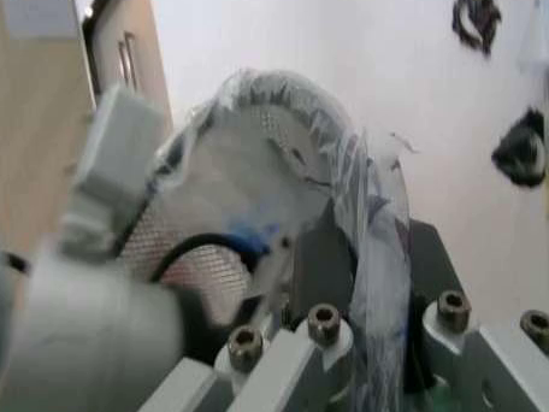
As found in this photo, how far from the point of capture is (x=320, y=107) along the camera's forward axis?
0.457 ft

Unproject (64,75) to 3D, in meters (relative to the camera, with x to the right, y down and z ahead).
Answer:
(-1.092, -0.511, 2.161)

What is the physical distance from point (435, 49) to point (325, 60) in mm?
177

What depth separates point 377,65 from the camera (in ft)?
1.754

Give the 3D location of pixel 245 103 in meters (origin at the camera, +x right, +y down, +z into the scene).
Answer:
(-0.011, -0.030, 0.155)

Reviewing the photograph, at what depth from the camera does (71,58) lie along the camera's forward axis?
2205mm

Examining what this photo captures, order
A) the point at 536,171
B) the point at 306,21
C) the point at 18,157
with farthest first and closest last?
the point at 18,157 > the point at 306,21 > the point at 536,171

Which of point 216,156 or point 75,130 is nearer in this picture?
point 216,156

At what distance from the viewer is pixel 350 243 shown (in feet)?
0.385

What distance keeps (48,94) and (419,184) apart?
2106 millimetres

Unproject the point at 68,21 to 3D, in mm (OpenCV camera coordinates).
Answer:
(-1110, -749, 2238)

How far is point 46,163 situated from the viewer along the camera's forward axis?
6.593ft

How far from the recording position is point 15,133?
195.7cm

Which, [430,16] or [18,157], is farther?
[18,157]

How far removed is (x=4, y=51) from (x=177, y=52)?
5.168ft

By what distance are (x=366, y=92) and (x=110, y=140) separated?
44.1cm

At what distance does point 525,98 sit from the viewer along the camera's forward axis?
0.403 metres

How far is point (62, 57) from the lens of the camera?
85.64 inches

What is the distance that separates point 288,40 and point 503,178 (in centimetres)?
37.7

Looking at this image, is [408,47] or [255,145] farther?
[408,47]

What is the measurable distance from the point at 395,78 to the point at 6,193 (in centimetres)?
193.3

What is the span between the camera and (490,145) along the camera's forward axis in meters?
0.435

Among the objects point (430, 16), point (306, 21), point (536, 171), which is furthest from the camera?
point (306, 21)
